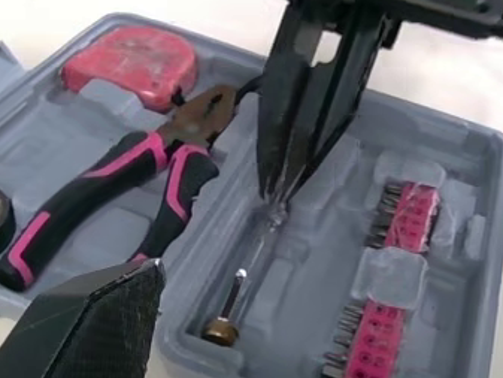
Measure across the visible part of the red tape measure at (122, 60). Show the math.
Physical span ≈ 6.3 cm
Endpoints: (82, 50), (196, 79)
Apparent span = √((196 - 82)² + (79 - 50)²) = 118 px
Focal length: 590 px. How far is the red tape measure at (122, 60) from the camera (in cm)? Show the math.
Depth = focal length × physical span / apparent span = 590 × 6.3 / 118 = 31.5 cm
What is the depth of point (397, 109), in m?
0.325
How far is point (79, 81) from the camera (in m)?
0.307
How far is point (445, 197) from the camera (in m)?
0.296
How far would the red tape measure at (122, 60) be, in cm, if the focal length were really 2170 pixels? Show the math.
Depth = focal length × physical span / apparent span = 2170 × 6.3 / 118 = 115.9 cm
